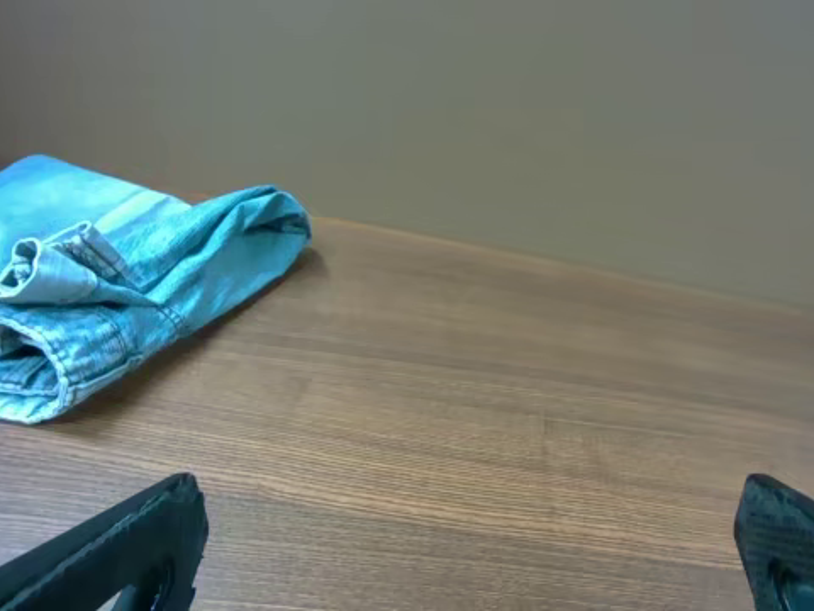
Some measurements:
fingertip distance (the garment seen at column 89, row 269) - 12 inches
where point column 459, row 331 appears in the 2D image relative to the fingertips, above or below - above
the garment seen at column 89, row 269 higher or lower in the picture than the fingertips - higher
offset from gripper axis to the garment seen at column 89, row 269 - left by 9 inches; down by 2 inches
